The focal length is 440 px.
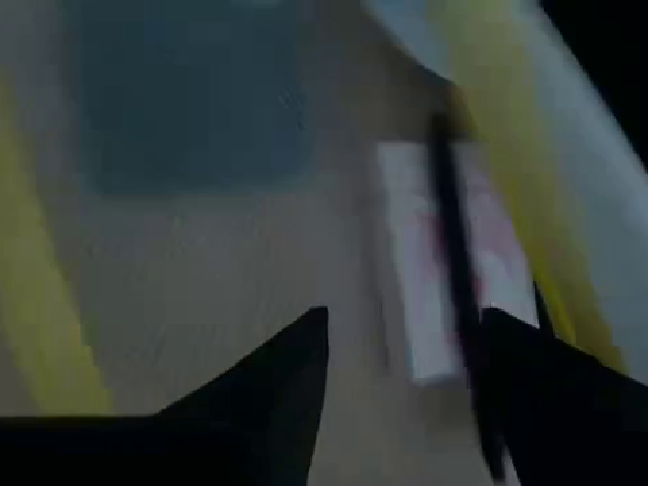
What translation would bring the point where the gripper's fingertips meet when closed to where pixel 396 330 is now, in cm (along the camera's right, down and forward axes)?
(1.0, 1.7, 7.3)

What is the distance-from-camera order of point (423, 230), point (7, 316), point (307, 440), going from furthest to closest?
1. point (423, 230)
2. point (7, 316)
3. point (307, 440)

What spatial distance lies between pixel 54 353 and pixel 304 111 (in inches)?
4.65

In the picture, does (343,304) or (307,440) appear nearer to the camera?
(307,440)

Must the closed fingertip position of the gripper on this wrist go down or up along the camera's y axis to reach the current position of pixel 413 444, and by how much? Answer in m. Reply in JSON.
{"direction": "down", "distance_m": 0.065}

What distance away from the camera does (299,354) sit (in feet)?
0.25

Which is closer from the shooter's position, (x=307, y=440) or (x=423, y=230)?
(x=307, y=440)

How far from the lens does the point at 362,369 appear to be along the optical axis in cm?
17.4

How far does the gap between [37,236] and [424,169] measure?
145 millimetres

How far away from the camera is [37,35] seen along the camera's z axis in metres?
0.14

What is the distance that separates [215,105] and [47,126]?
5.2 cm

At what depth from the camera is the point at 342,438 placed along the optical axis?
169 mm

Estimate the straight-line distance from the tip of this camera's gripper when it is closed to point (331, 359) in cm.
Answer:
7.0

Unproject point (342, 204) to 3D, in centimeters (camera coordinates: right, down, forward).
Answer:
(0.8, -1.5, 17.7)

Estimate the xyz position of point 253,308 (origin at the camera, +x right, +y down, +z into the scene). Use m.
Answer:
(-0.025, 0.024, 0.161)

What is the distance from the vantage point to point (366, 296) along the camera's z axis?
0.581 feet

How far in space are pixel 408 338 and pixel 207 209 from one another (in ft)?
0.31

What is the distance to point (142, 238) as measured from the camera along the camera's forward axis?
15.0cm

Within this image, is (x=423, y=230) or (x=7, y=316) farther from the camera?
(x=423, y=230)

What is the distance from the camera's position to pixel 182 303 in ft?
0.50

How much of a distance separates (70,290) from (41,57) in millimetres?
73

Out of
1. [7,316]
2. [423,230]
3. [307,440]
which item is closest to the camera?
[307,440]

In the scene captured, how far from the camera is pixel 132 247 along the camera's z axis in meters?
0.15

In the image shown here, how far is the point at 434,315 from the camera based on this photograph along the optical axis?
18.8cm

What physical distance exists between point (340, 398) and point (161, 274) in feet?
0.27

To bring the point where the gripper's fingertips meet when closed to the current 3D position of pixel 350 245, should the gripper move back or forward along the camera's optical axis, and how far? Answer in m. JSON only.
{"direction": "forward", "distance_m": 0.069}

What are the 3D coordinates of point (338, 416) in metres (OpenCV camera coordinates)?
(0.006, 0.067, 0.169)
